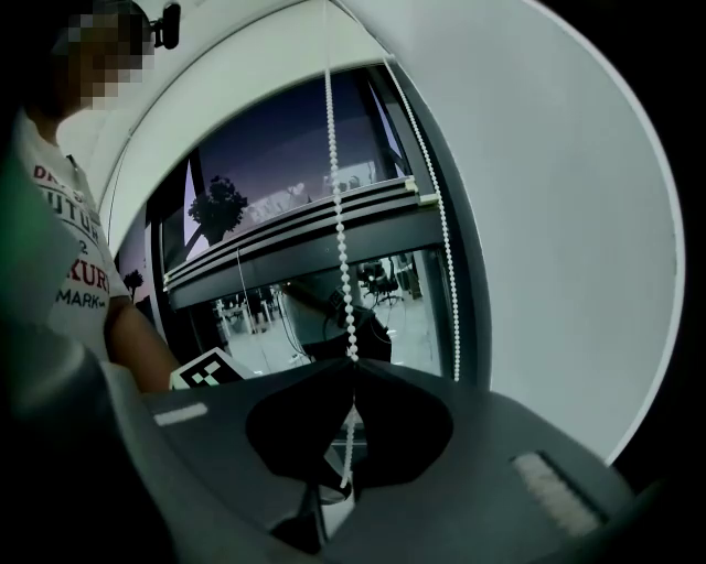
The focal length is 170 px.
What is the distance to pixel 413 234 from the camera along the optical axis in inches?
11.18

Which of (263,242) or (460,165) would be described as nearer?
(460,165)

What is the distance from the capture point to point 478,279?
0.23m

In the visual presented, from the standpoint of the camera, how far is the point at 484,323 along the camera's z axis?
232mm

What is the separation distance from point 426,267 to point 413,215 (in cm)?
21.2

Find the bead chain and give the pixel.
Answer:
(342, 257)

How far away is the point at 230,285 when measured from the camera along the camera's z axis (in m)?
0.34

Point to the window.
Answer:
[276, 321]

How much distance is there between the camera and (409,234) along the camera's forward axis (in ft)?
0.93

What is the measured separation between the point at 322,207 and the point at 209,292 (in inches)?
14.70

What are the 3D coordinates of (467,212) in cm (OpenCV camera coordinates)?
(17.4, -10.5, 22.5)

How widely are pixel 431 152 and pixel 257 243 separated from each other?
14.73 inches

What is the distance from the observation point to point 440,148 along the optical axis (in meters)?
0.22

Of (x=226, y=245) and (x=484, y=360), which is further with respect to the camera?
(x=226, y=245)

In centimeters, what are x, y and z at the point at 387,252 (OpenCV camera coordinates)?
(5.5, -4.6, 29.3)

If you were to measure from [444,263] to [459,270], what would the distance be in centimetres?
6.9

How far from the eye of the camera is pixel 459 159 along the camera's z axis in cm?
20.7

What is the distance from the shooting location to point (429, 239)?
0.28 metres
